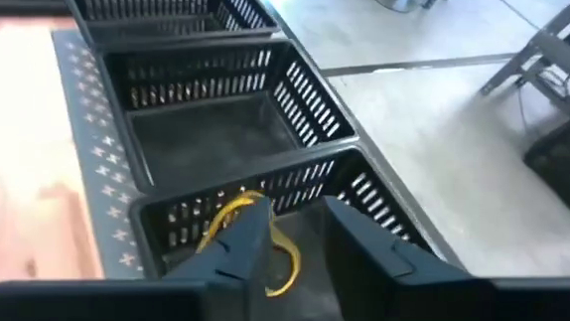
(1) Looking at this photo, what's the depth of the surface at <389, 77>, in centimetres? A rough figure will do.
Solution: 239 centimetres
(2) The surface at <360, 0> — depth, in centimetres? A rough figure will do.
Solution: 299 centimetres
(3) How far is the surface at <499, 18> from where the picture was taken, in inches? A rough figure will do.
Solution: 153 inches
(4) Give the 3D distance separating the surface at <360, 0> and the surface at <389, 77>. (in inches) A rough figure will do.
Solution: 41 inches
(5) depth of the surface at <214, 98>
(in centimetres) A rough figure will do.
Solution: 28 centimetres
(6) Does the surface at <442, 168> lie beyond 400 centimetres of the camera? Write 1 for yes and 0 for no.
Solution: 0
